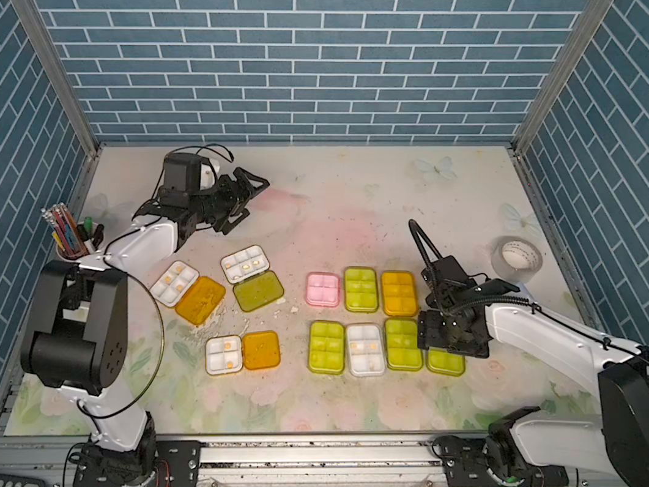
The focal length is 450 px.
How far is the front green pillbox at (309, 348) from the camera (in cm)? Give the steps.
True span ≈ 9.1 cm
Edge pixels: (309, 323), (309, 372)
Apparent span = 372 − 323 = 49 px
Depth = focal length × true span ÷ apparent span = 450 × 9.1 ÷ 49 = 83.6 cm
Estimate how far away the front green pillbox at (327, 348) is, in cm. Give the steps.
True span ≈ 10.4 cm
Edge pixels: (327, 320), (327, 375)
Apparent span = 375 − 320 = 55 px
Depth = focal length × true span ÷ apparent span = 450 × 10.4 ÷ 55 = 85.1 cm
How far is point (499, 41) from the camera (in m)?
1.034
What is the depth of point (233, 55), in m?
1.058
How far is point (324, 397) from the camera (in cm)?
82.6
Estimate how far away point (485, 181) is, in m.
1.187
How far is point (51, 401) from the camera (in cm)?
82.5
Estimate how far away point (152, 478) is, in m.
0.728
